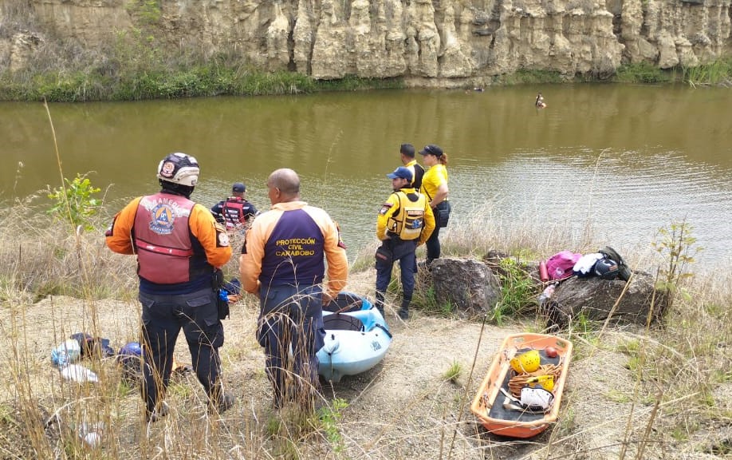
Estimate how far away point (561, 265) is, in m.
5.934
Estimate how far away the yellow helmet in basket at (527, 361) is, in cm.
403.1
